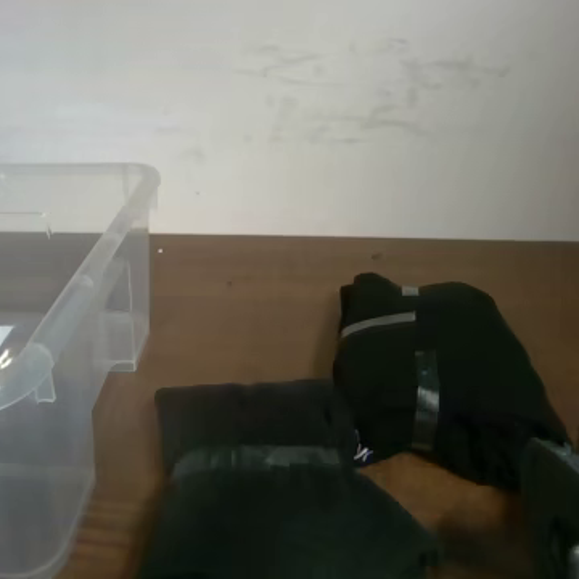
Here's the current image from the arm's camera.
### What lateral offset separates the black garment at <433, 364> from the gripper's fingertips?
12.4cm right

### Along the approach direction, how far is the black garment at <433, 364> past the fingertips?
19.8cm

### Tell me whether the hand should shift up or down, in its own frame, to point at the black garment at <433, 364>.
down

